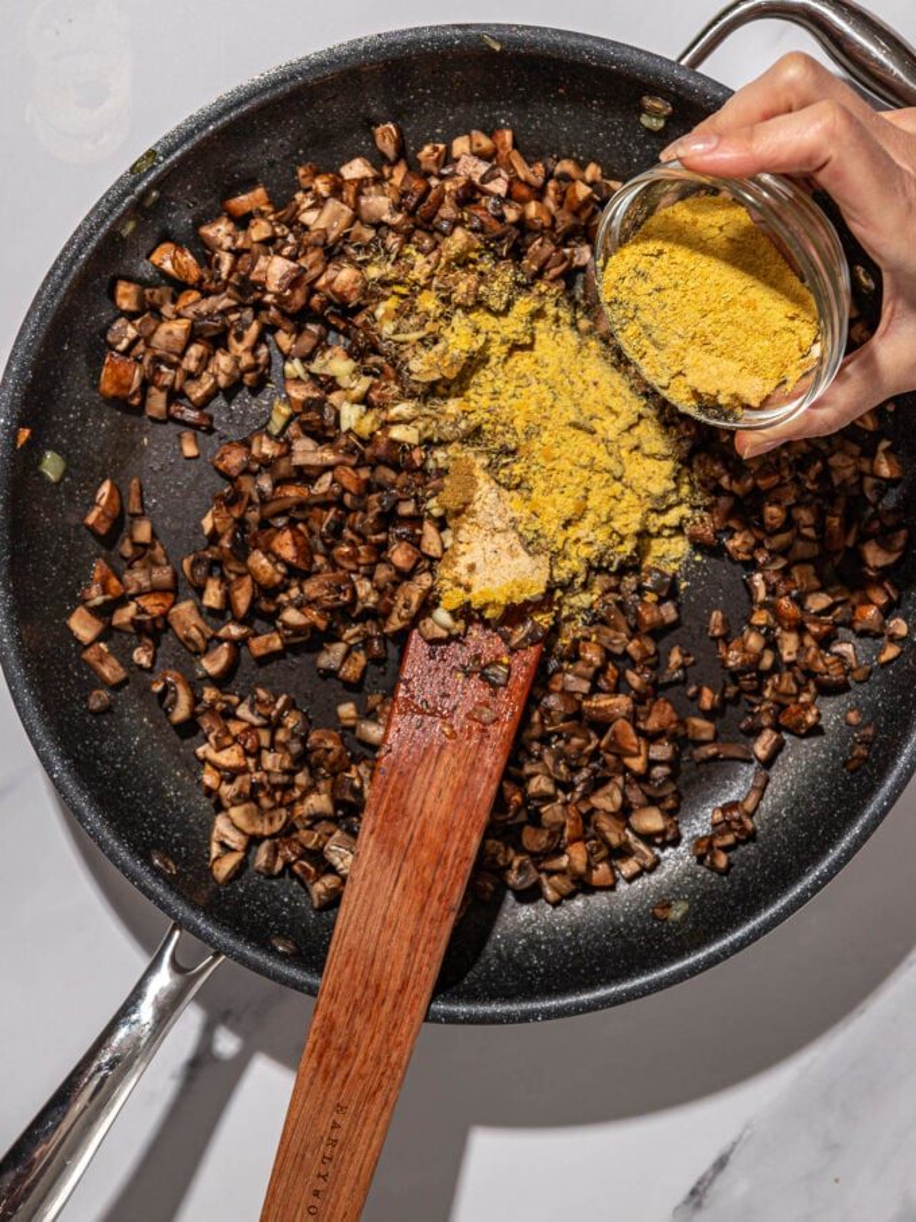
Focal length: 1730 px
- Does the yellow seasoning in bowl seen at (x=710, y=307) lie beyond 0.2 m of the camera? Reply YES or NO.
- YES
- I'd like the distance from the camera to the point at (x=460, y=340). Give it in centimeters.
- 51.4 cm
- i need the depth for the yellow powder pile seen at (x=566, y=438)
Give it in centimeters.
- 51.3 cm
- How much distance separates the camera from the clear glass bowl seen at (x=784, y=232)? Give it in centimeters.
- 48.2 cm
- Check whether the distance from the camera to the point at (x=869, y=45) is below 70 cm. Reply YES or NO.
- YES
